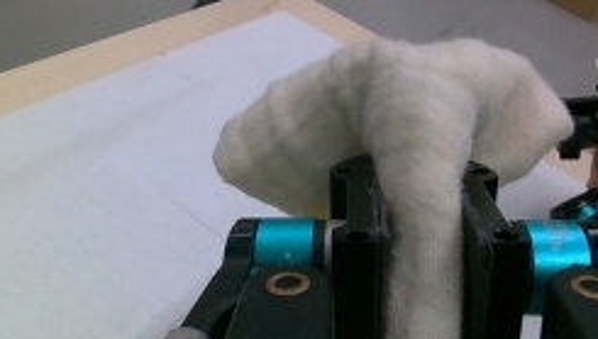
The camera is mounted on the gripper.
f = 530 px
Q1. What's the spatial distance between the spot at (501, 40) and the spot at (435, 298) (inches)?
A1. about 97 in

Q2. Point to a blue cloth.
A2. not visible

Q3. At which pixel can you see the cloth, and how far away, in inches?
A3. (413, 128), 4 in

